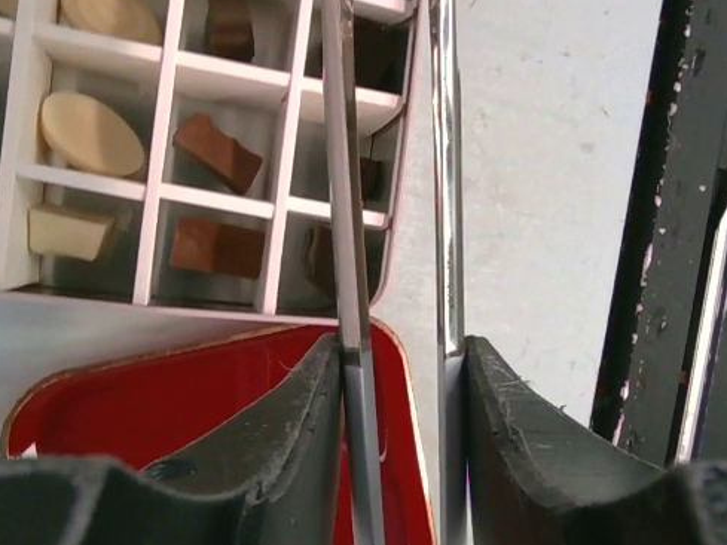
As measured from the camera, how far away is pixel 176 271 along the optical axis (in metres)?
0.28

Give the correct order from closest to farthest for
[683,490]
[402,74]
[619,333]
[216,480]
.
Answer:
[683,490] < [216,480] < [402,74] < [619,333]

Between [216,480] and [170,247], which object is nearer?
[216,480]

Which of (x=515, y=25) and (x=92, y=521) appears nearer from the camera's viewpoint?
(x=92, y=521)

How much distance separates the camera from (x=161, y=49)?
23.4 centimetres

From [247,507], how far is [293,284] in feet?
0.77

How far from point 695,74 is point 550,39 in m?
0.10

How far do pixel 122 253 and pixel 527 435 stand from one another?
0.22 meters

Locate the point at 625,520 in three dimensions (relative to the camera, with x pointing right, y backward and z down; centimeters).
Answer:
(1.8, -4.3, 1.7)

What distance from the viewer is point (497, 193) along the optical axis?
1.082ft

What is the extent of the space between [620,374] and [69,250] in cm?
29.0

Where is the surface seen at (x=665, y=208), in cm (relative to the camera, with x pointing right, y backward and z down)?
(17.6, -35.8, -3.7)

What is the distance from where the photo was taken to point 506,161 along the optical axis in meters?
0.33

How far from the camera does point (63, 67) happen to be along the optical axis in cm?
26.2

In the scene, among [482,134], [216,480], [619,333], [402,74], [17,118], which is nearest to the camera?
[216,480]

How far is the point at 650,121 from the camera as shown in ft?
1.16

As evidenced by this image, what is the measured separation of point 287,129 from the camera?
0.25 metres

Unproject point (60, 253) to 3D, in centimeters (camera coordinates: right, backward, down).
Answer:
(-11.4, -25.1, -0.7)

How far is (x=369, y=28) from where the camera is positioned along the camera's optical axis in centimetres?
27.4

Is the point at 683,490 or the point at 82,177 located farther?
the point at 82,177

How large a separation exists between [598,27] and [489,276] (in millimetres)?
151

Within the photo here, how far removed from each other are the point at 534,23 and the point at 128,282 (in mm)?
238

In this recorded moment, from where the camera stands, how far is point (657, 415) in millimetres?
366
